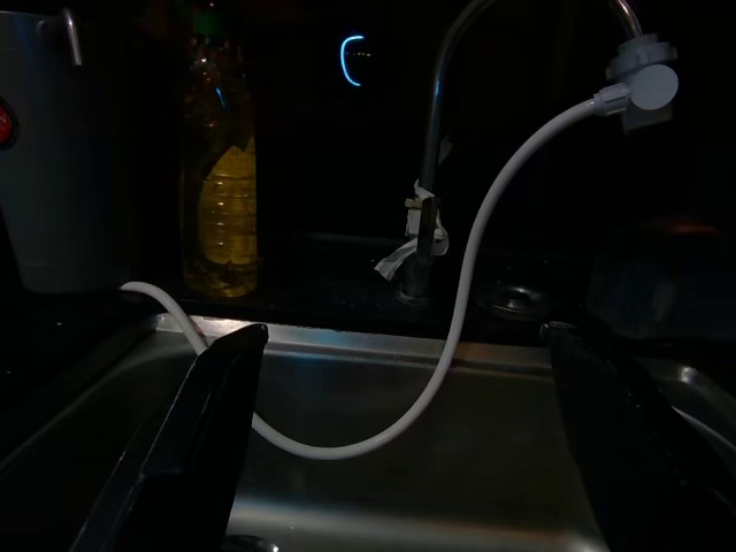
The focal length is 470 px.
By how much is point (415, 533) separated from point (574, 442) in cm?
42.4

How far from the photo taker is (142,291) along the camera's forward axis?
1.462ft

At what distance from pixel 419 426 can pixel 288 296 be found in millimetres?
179

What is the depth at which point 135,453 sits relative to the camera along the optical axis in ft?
0.215

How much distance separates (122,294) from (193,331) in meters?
0.086

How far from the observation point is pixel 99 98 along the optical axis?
1.314 ft

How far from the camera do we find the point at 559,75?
444mm

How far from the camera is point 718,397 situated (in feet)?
1.281

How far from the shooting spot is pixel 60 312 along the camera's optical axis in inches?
16.14

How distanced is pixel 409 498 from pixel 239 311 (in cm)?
24.8

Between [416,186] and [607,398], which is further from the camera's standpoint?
[416,186]

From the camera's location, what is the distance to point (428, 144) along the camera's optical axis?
1.390 ft

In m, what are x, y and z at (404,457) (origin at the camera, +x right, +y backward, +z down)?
(0.034, -0.446, 0.182)

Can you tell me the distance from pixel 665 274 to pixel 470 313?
0.176 m

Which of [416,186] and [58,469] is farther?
[416,186]

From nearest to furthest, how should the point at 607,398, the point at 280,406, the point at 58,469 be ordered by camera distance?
the point at 607,398 < the point at 58,469 < the point at 280,406

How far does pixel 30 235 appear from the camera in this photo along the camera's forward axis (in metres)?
0.413

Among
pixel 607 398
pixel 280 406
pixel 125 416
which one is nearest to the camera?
pixel 607 398

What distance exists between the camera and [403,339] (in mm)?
441

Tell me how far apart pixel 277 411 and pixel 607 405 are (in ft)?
1.308

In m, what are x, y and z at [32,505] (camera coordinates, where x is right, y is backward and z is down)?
(-0.214, -0.299, 0.153)

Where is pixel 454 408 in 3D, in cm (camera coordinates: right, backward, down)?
(8.0, -43.3, 13.1)

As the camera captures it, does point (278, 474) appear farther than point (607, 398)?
Yes
